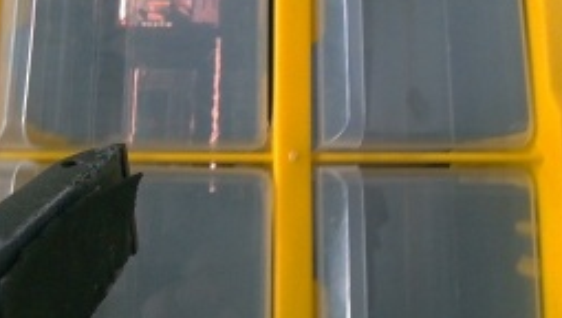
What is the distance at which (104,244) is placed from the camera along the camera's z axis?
0.270ft

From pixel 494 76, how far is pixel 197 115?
10.5 centimetres

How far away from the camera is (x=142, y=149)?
0.507 ft

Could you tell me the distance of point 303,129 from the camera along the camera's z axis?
153 mm

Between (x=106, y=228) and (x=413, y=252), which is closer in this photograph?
(x=106, y=228)

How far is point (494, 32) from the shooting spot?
167 mm

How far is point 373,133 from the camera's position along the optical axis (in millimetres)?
158

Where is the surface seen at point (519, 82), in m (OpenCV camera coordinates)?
(0.087, -0.028, 0.166)

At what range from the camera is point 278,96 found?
0.505ft

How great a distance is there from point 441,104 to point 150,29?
102mm

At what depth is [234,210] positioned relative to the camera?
15.3 cm

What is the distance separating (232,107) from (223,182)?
2.5 centimetres

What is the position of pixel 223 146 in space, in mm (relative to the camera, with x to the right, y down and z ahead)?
(-18, -4, 157)

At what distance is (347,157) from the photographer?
15.5 cm

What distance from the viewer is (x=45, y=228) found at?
0.068 meters

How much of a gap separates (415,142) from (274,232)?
5.6 cm

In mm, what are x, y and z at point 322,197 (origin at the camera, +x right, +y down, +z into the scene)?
(13, 12, 150)

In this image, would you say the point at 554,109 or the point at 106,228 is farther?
the point at 554,109

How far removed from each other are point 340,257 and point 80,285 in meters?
0.087
